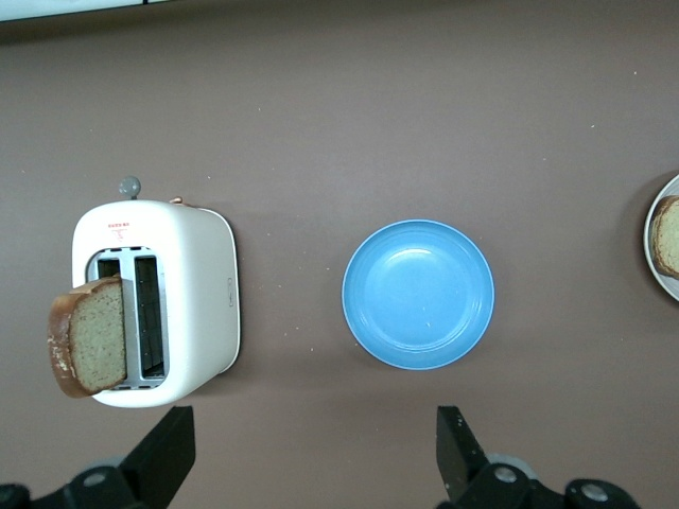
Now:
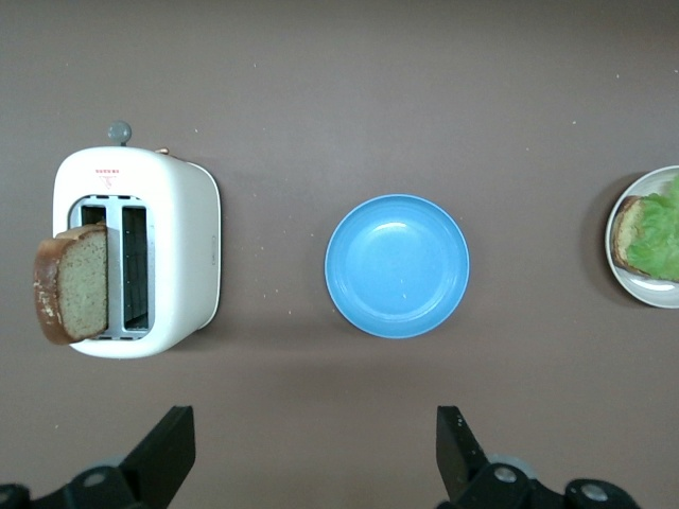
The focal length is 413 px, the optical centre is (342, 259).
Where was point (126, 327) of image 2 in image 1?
[144, 375]
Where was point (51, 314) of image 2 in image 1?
[65, 368]
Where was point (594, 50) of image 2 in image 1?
[605, 50]
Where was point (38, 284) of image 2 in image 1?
[52, 340]
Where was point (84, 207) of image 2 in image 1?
[100, 261]
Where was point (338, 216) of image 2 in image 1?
[353, 248]
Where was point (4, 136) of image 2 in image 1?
[39, 201]
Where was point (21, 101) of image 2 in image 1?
[53, 168]
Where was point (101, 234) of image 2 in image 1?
[115, 286]
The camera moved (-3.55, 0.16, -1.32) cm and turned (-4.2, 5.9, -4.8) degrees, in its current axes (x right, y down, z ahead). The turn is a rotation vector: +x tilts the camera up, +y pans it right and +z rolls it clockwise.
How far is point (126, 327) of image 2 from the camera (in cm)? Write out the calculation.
Same point in image 1: (144, 375)
Lens distortion: small
With the camera's turn undone = (144, 375) rotated by (4.2, -5.9, 4.8) degrees = (84, 329)
Disparity in x = 84 - 126 = -42 px
Pixels from centre = 84 - 342 = -258 px
Depth = (focal length * move right - pixels from centre * move ahead) / disparity = (413 * (-3.55) - (-258) * (-1.32)) / (-42) = (-1466.15 - 340.56) / (-42) = -1806.71 / (-42) = 43.0 cm
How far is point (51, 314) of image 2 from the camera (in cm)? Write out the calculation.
Same point in image 1: (65, 368)
Lens distortion: small
With the camera's turn undone = (65, 368) rotated by (4.2, -5.9, 4.8) degrees = (-4, 317)
Disparity in x = -4 - 51 = -55 px
Pixels from centre = -4 - 342 = -346 px
Depth = (focal length * move right - pixels from centre * move ahead) / disparity = (413 * (-3.55) - (-346) * (-1.32)) / (-55) = (-1466.15 - 456.72) / (-55) = -1922.87 / (-55) = 35.0 cm
